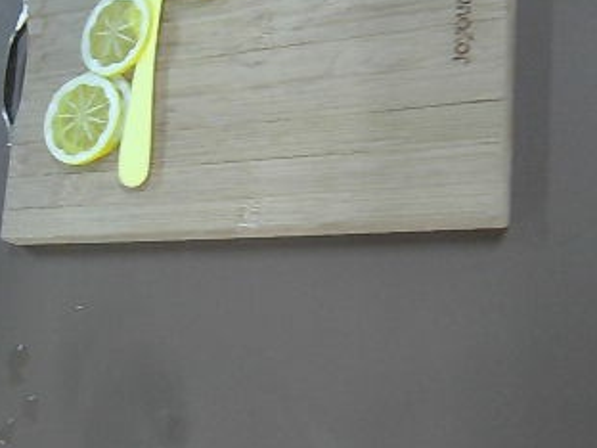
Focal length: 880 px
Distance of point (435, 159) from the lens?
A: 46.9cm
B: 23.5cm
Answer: A
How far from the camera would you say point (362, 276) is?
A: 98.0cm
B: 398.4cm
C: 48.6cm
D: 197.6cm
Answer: C
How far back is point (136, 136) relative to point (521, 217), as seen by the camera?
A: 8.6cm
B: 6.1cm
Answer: A
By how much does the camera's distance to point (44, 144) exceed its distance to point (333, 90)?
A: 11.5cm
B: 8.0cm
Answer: B
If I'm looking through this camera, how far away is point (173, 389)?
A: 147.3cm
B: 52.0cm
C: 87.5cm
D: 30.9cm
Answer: B
